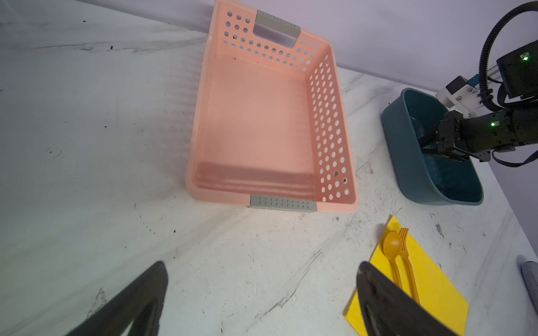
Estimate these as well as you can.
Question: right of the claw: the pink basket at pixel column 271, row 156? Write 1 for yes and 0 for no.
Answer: 1

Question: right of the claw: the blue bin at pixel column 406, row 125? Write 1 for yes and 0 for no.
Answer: 1

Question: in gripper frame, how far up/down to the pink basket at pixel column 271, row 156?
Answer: down by 0.042 meters

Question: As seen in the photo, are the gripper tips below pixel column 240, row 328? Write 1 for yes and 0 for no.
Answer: 0

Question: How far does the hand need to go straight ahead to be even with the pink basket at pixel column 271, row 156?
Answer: 0.227 meters

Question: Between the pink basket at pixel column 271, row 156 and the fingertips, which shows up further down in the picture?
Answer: the fingertips

